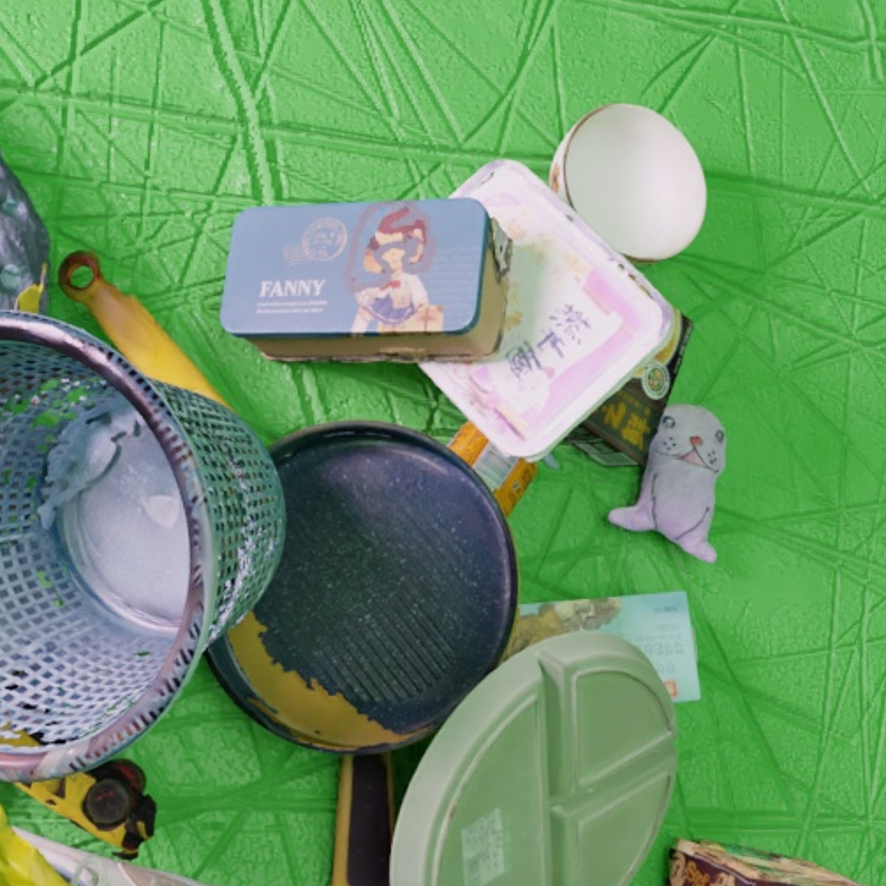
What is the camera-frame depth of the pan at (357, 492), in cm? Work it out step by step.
Edge pixels: (62, 289), (510, 534)
Real size parallel to the image plane: about 30.4 cm
Size in pixels = sqrt((510 - 62)^2 + (534 - 289)^2) = 511 px
Focal length: about 1620 px
Depth = focal length * real size / size in pixels = 1620 * 30.4 / 511 = 96.4 cm
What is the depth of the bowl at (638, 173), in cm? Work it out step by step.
Edge pixels: (577, 120), (695, 238)
Real size parallel to the image plane: about 11.6 cm
Size in pixels = sqrt((695 - 577)^2 + (238 - 120)^2) = 167 px
Depth = focal length * real size / size in pixels = 1620 * 11.6 / 167 = 112.5 cm
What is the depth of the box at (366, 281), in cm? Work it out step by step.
Edge pixels: (225, 280), (508, 280)
Real size parallel to the image plane: about 17.4 cm
Size in pixels = 508 - 225 = 283 px
Depth = focal length * real size / size in pixels = 1620 * 17.4 / 283 = 99.6 cm
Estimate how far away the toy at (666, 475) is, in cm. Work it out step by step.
Edge pixels: (711, 412), (661, 536)
Real size parallel to the image plane: about 9.3 cm
Size in pixels = sqrt((711 - 661)^2 + (536 - 412)^2) = 134 px
Depth = focal length * real size / size in pixels = 1620 * 9.3 / 134 = 112.4 cm
